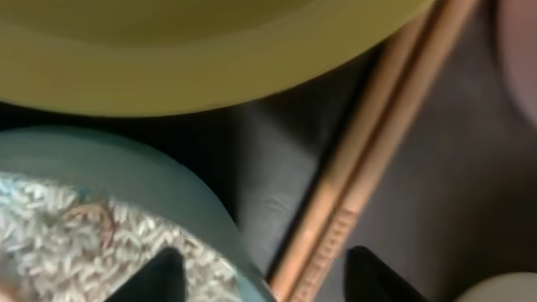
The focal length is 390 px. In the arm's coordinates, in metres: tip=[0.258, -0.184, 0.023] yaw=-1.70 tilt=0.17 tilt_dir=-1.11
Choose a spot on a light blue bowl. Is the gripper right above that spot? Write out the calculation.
Light blue bowl: pixel (115, 153)
Going straight down, the gripper lands at: (245, 206)
Gap right in the image ≈ -0.033 m
Gap up in the image ≈ 0.027 m
Image right, in the arm's axes = (cos(yaw), sin(yaw)) = (cos(-1.70), sin(-1.70)) = (-0.129, -0.992)
Image up, in the arm's axes = (-sin(yaw), cos(yaw)) = (0.992, -0.129)
Move = gap right × image right + gap up × image up = -0.033 × (-0.129, -0.992) + 0.027 × (0.992, -0.129) = (0.031, 0.029) m
Goal = tip + move = (0.258, -0.184) + (0.031, 0.029) = (0.289, -0.155) m
Length of the move = √(0.031² + 0.029²) = 0.042 m
Lined up (within 0.02 m)? 0.042 ≥ 0.02, so no
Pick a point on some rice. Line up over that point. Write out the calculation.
Rice: pixel (20, 237)
Going straight down, the gripper lands at: (245, 206)
Gap right in the image ≈ -0.064 m
Gap up in the image ≈ -0.002 m
Image right, in the arm's axes = (cos(yaw), sin(yaw)) = (cos(-1.70), sin(-1.70)) = (-0.129, -0.992)
Image up, in the arm's axes = (-sin(yaw), cos(yaw)) = (0.992, -0.129)
Move = gap right × image right + gap up × image up = -0.064 × (-0.129, -0.992) + (-0.002) × (0.992, -0.129) = (0.006, 0.064) m
Goal = tip + move = (0.258, -0.184) + (0.006, 0.064) = (0.264, -0.120) m
Length of the move = √(0.006² + 0.064²) = 0.064 m
Lined up to begin with (within 0.02 m)? 0.064 ≥ 0.02, so no
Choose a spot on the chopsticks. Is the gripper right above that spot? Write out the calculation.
Chopsticks: pixel (377, 142)
Going straight down, the gripper lands at: (245, 206)
Gap right in the image ≈ 0.038 m
Gap up in the image ≈ 0.022 m
Image right, in the arm's axes = (cos(yaw), sin(yaw)) = (cos(-1.70), sin(-1.70)) = (-0.129, -0.992)
Image up, in the arm's axes = (-sin(yaw), cos(yaw)) = (0.992, -0.129)
Move = gap right × image right + gap up × image up = 0.038 × (-0.129, -0.992) + 0.022 × (0.992, -0.129) = (0.017, -0.041) m
Goal = tip + move = (0.258, -0.184) + (0.017, -0.041) = (0.275, -0.225) m
Length of the move = √(0.017² + (-0.041)²) = 0.044 m
Lined up (within 0.02 m)? 0.044 ≥ 0.02, so no
